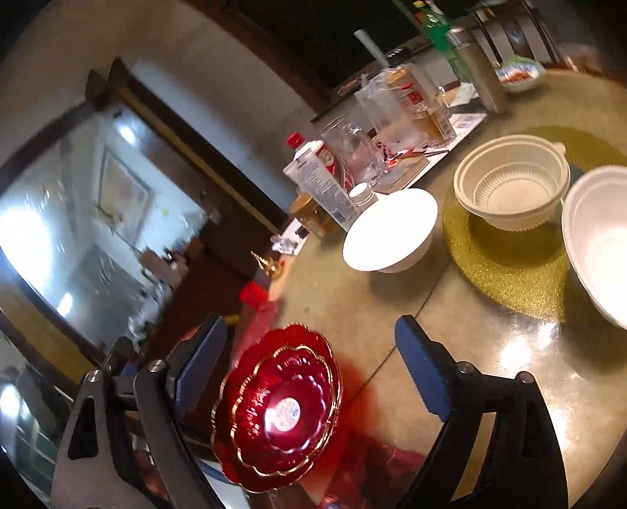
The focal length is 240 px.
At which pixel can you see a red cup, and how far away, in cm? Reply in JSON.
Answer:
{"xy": [255, 294], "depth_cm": 52.3}

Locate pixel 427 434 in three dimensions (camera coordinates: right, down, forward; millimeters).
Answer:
(106, 161, 155)

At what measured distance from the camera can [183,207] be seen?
137.1 cm

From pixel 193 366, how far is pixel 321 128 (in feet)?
5.437

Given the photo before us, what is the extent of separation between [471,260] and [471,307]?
0.050 m

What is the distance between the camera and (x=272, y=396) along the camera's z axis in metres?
0.272

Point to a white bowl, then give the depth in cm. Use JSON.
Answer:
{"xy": [392, 231], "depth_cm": 29.1}

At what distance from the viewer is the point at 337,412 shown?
0.165 metres

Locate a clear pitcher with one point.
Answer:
[372,153]

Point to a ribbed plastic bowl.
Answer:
(513,183)

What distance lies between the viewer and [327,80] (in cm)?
129.4

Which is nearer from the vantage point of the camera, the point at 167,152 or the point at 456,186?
the point at 456,186

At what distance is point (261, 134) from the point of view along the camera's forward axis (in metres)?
1.585

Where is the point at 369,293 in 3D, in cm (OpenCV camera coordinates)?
(8.3, 5.3, 33.2)

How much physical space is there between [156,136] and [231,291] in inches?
44.48

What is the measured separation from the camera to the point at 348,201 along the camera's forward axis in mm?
387

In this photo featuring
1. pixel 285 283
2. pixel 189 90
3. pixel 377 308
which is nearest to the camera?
pixel 377 308

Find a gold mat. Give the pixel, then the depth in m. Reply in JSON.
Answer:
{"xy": [509, 282], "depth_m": 0.171}

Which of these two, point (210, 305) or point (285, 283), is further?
point (210, 305)

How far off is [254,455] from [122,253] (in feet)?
4.116

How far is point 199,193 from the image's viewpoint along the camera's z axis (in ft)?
4.861

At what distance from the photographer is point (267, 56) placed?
1128 millimetres
